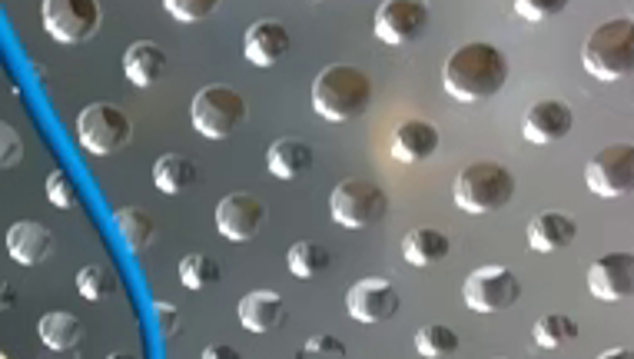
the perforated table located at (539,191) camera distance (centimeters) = 17.2
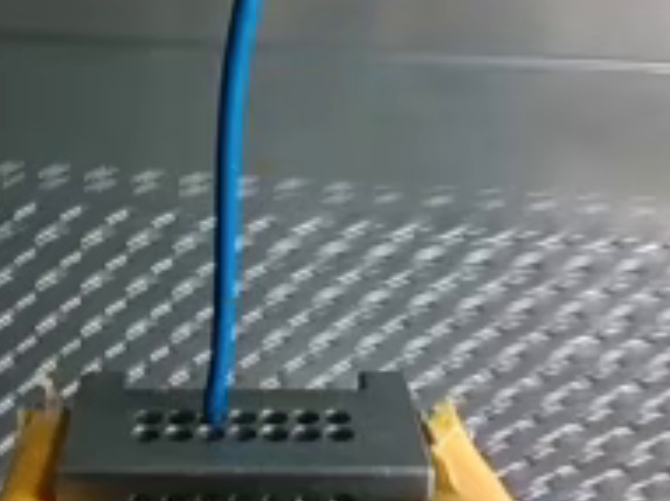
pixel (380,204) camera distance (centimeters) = 43.6
